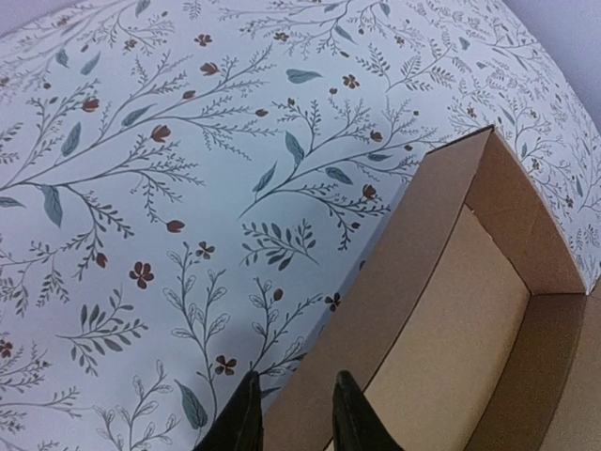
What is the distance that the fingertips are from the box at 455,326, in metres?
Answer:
Around 0.155 metres, I'd say.
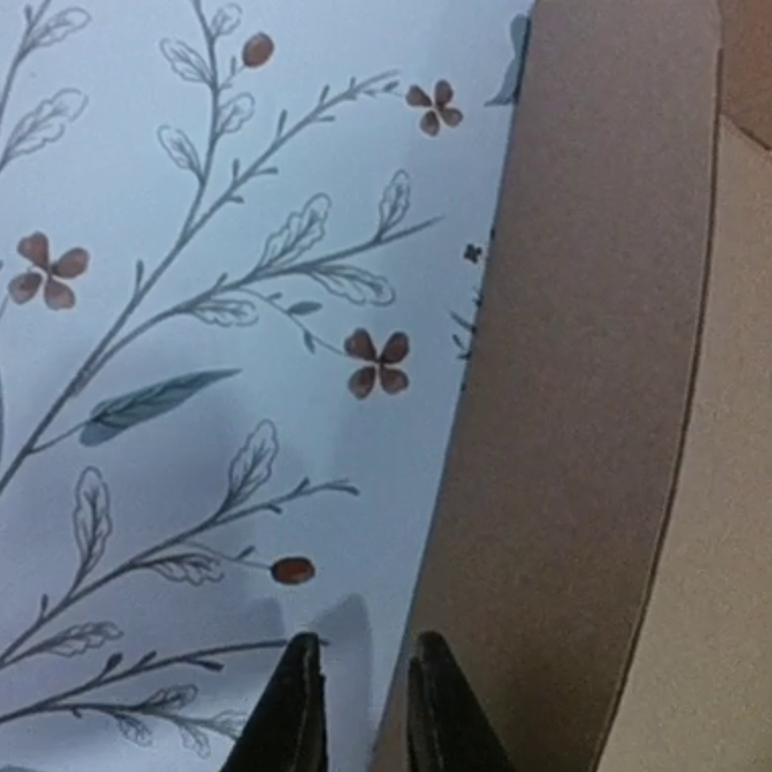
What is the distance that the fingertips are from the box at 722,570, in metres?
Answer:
Around 0.111 metres, I'd say.
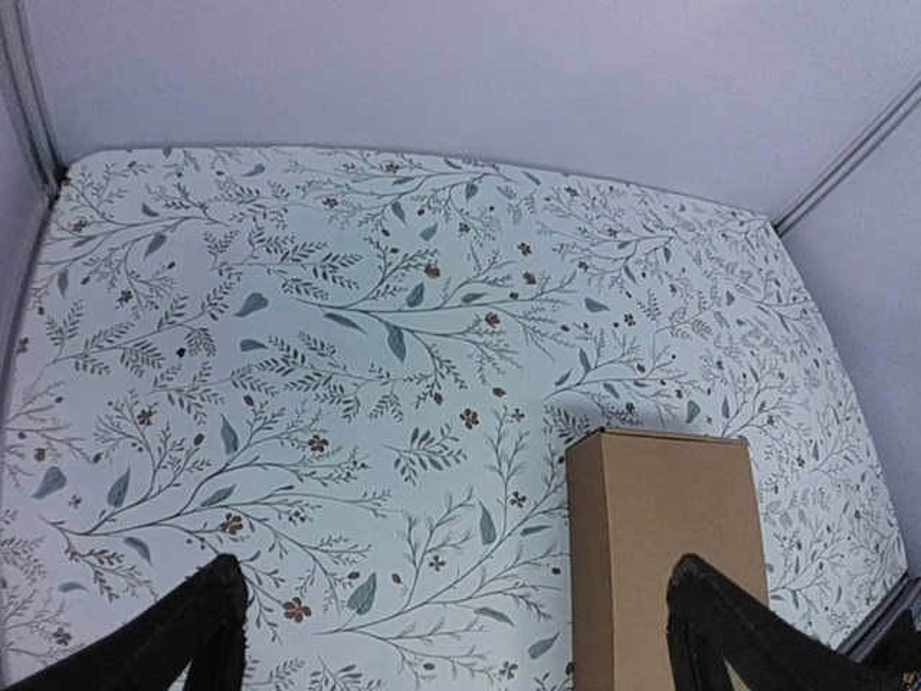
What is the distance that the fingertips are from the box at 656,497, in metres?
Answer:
Around 0.319 metres, I'd say.
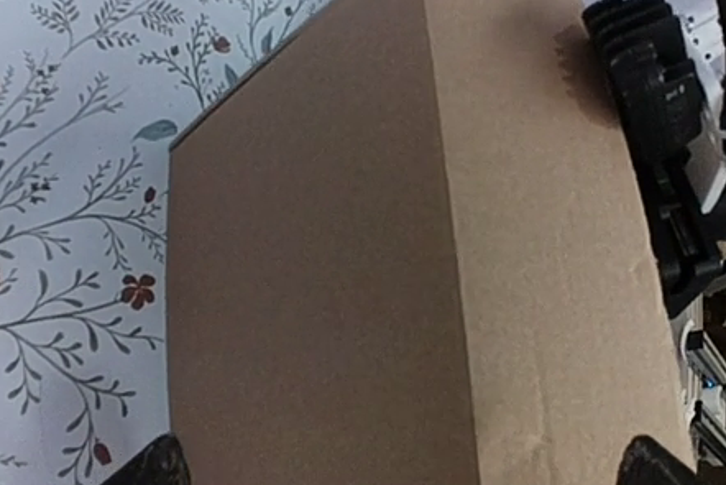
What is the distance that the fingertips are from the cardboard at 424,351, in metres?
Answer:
Around 0.042 metres, I'd say.
